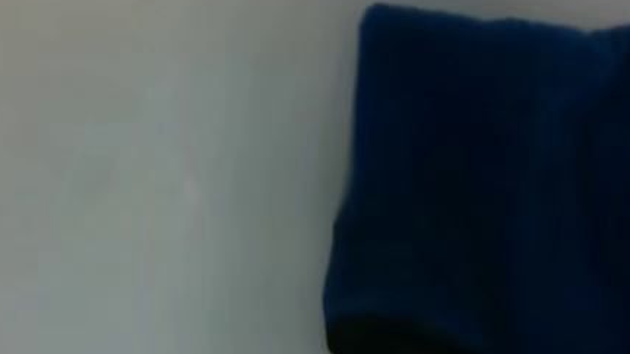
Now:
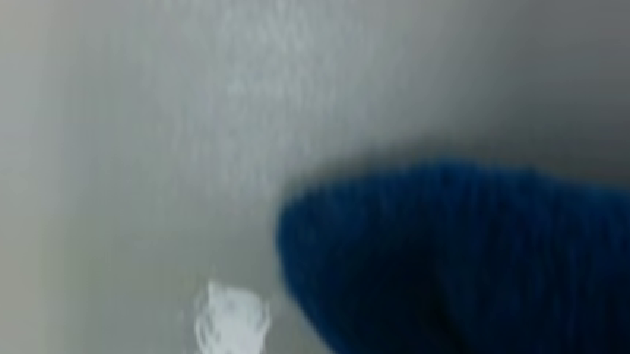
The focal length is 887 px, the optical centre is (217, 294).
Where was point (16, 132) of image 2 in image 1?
[108, 32]
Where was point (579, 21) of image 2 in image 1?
out of view
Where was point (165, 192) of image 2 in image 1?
[175, 66]
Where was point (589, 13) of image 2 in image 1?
out of view
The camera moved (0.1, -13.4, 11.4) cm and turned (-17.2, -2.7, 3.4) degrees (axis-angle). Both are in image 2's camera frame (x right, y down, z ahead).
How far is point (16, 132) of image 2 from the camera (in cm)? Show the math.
In image 1: (108, 32)
Lens distortion: small
Without the rotation = (108, 32) rotated by (17.2, 2.7, -3.4) degrees = (111, -287)
Disparity in y = -287 − 132 = -419 px
Pixels from centre = -287 − 294 = -581 px
Depth = (focal length × move down − pixels from centre × move ahead) / disparity = (887 × (-13.4) − (-581) × 11.4) / (-419) = (-11885.8 − (-6623.4)) / (-419) = -5262.4 / (-419) = 12.6 cm
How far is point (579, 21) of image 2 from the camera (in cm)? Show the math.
In image 1: out of view, so can't triangulate
Estimated depth ≈ 11.9 cm
